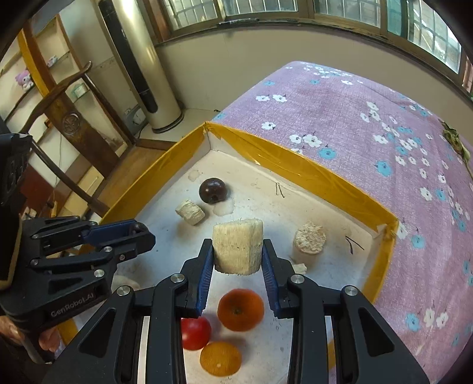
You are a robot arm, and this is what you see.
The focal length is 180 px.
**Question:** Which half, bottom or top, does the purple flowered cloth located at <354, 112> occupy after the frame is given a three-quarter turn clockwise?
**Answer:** Top.

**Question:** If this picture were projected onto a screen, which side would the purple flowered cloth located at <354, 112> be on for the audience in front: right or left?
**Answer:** Right.

